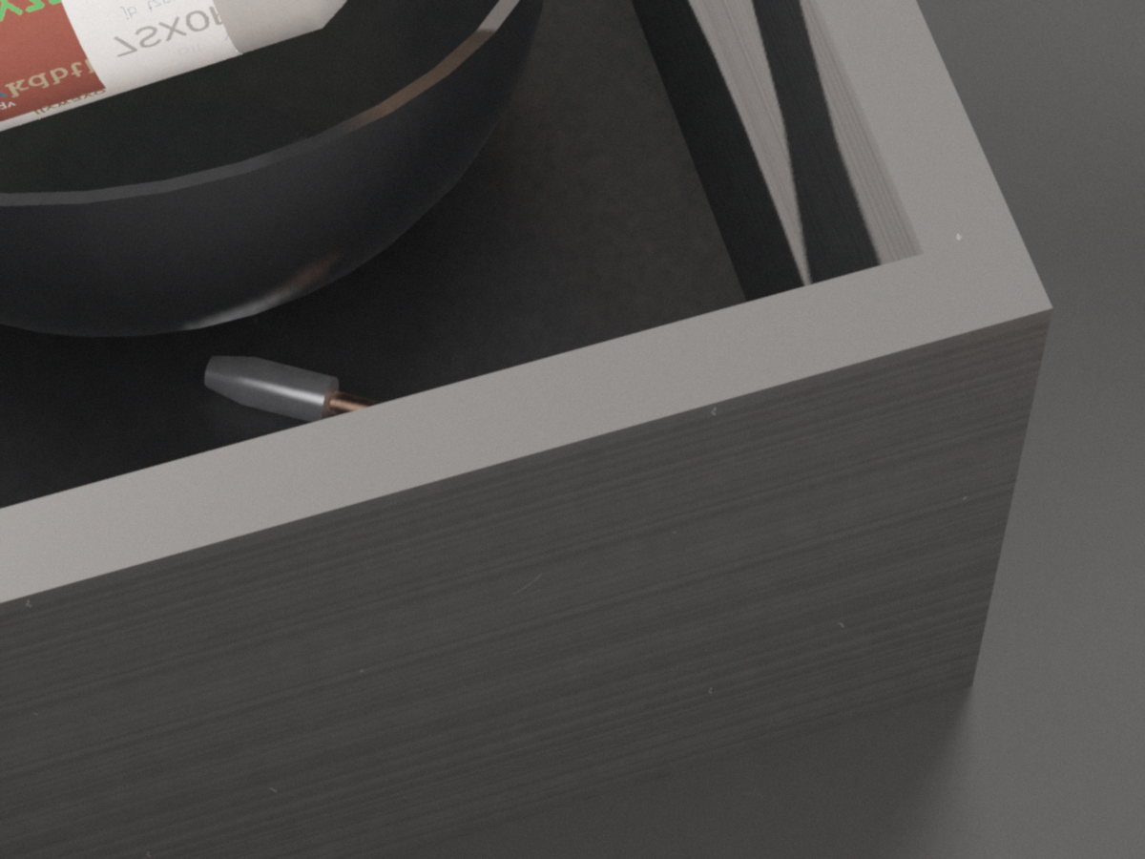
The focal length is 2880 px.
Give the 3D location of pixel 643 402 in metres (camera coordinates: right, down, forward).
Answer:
(0.009, -0.003, 0.360)

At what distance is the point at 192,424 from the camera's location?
0.495m

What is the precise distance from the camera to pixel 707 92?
1.590 ft

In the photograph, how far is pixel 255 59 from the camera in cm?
52.7

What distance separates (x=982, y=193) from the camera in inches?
14.68

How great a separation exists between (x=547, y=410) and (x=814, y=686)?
108mm

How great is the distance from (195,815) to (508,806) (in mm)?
56

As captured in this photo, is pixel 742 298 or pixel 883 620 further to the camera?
pixel 742 298

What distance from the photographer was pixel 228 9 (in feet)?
1.305

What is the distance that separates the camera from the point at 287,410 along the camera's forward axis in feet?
1.607

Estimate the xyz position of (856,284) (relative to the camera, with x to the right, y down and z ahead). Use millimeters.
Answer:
(36, -18, 367)

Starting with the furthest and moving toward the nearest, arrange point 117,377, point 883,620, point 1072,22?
1. point 1072,22
2. point 117,377
3. point 883,620

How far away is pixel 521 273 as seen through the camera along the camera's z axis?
1.664 ft

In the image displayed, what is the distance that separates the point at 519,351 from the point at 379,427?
0.141 m

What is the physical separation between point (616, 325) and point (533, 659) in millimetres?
105

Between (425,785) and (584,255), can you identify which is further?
(584,255)

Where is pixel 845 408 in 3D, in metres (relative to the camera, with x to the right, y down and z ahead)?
(0.035, -0.003, 0.371)

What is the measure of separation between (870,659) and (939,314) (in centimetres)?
9.6

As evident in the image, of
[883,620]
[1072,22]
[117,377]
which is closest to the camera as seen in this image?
[883,620]

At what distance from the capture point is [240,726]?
40.1 centimetres

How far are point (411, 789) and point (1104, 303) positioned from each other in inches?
6.10

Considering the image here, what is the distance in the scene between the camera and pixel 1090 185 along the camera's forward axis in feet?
1.689
